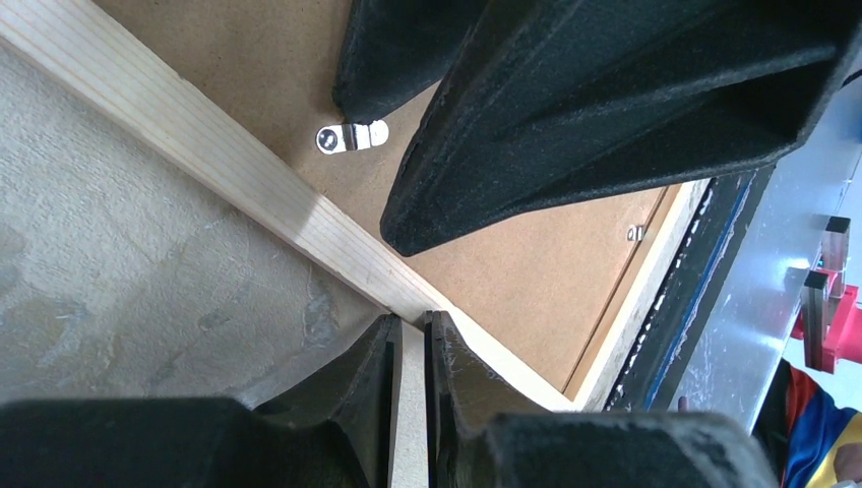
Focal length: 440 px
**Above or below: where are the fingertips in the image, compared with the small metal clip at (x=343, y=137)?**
below

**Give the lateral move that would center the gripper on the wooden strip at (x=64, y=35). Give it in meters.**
0.058 metres left

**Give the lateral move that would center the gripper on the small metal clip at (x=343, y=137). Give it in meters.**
0.019 metres left

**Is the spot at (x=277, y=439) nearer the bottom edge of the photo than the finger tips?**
yes

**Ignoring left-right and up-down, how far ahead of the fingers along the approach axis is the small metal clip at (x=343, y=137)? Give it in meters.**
0.025 metres

